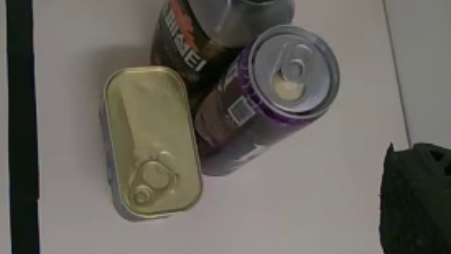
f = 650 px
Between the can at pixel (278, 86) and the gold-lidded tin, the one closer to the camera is the can.
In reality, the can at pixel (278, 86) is 2.0 inches wide.
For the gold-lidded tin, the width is 2.3 inches.
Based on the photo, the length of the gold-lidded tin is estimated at 4.0 inches.
